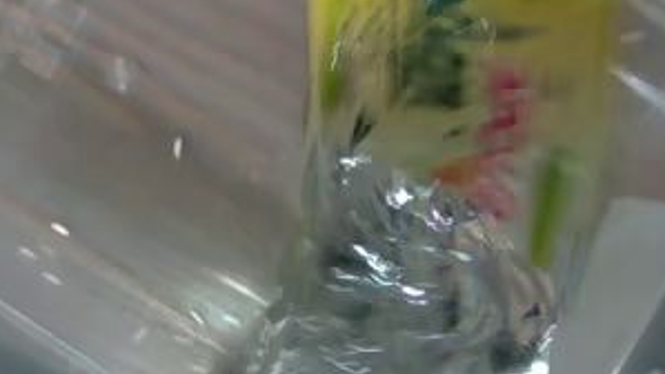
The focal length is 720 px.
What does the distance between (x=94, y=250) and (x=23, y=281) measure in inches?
1.07

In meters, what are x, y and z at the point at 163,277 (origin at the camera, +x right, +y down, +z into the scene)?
(-0.056, 0.030, 0.234)

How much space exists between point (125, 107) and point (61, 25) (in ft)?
0.118

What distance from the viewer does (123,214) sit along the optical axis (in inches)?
9.18

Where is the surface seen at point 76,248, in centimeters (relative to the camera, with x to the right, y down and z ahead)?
(-8.6, 2.1, 23.3)

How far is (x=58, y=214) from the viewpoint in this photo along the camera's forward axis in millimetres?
233

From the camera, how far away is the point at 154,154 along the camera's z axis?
0.765 ft

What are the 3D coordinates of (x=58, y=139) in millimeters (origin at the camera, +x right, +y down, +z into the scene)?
(-92, -16, 232)

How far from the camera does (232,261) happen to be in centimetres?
23.4

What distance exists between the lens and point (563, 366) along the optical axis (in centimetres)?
23.6

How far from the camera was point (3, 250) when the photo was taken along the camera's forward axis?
233 millimetres

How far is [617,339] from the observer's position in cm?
23.6

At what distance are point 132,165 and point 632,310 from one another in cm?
16.4

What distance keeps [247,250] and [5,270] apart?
0.273 feet

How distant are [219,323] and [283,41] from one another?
0.094 metres

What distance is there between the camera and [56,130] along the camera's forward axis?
0.232 metres

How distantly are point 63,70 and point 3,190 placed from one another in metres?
0.046

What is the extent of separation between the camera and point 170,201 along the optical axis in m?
0.233
